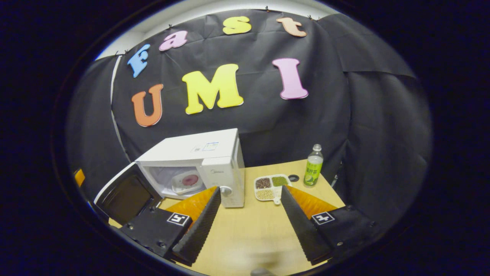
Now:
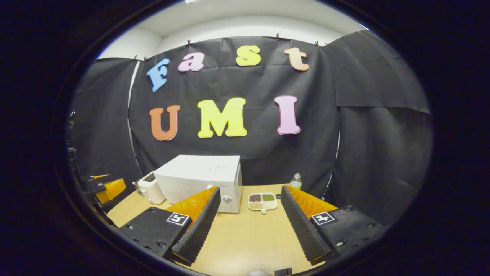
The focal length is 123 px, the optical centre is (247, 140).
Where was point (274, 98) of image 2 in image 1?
[272, 61]
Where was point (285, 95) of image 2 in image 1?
[284, 58]
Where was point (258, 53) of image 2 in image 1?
[247, 22]
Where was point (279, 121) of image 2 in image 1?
[281, 84]
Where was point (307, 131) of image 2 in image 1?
[315, 97]
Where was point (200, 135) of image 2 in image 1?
[187, 111]
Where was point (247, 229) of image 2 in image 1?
[258, 227]
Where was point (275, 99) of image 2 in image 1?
[274, 62]
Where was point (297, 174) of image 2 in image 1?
[317, 146]
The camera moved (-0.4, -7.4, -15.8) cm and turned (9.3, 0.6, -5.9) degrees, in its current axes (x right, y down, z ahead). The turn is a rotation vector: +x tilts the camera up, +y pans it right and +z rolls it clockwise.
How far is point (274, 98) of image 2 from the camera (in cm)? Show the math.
Match in image 1: (272, 61)
Lens distortion: too large to triangulate
Depth ≈ 84.8 cm
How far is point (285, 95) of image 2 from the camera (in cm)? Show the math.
Match in image 1: (284, 58)
Lens distortion: too large to triangulate
Depth ≈ 84.0 cm
